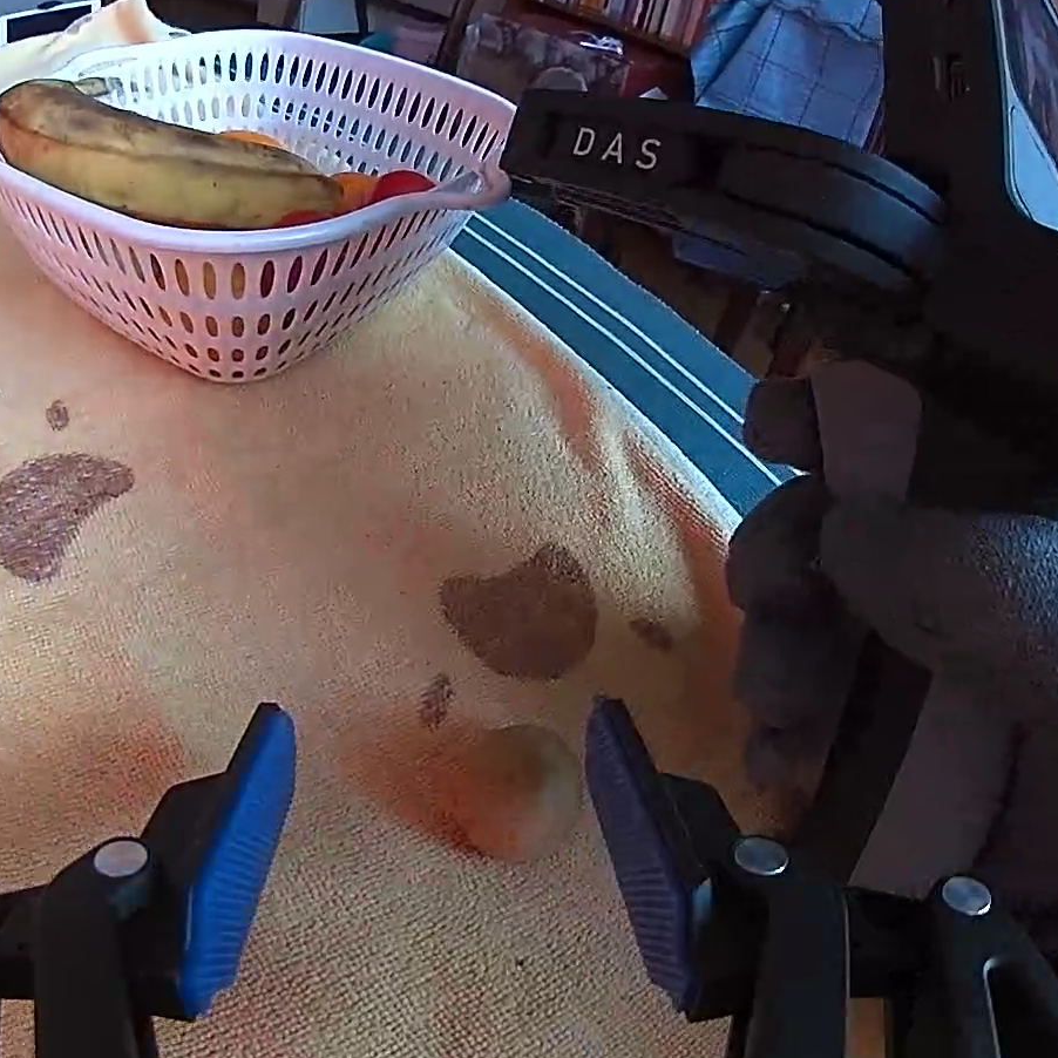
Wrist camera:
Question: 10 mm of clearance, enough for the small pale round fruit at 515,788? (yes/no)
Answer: No.

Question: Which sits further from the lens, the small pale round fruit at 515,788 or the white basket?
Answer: The white basket.

